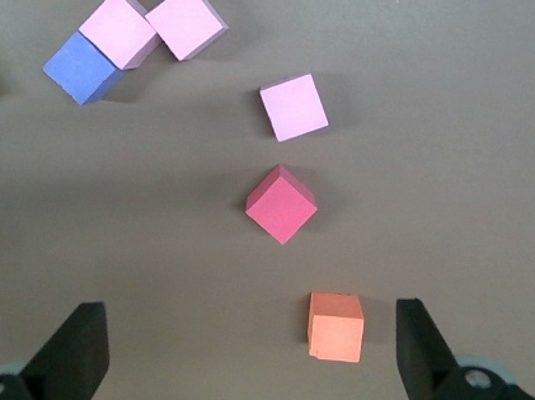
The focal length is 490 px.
the orange block seen at (336, 326) depth estimate: 59 cm.
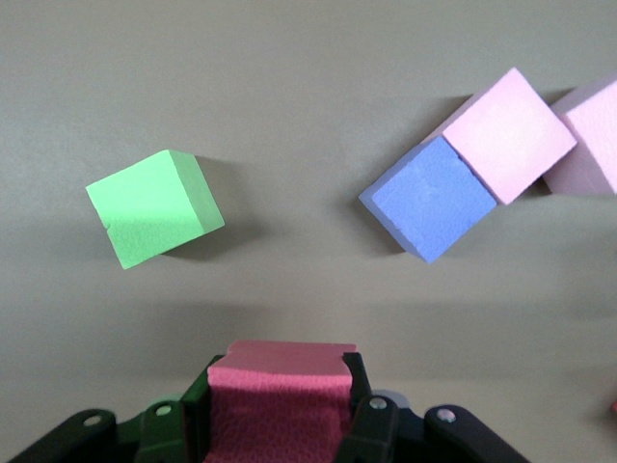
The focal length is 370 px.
the deep pink block seen at (280, 401) depth estimate: 12 cm.
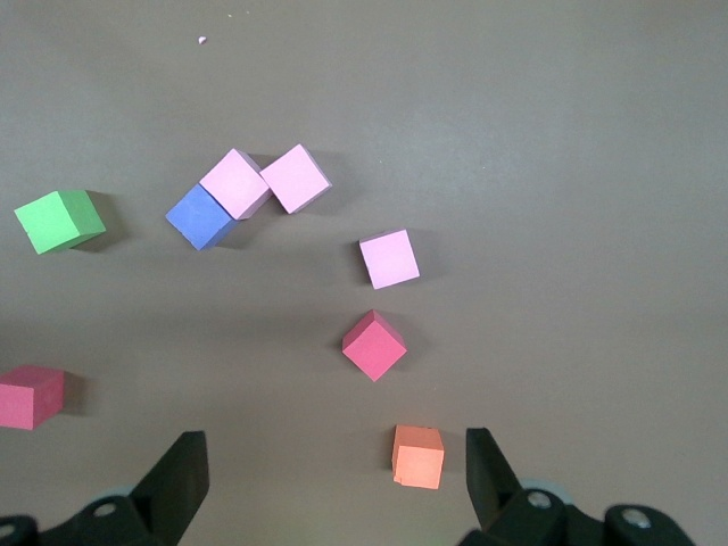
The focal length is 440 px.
the orange block seen at (420, 456) depth estimate: 59 cm.
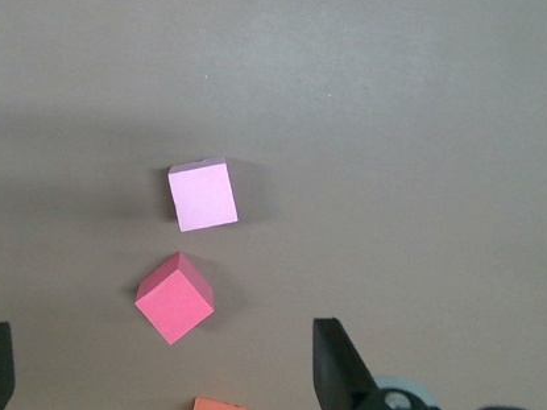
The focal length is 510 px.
the loose pink block seen at (202, 195) depth estimate: 51 cm.
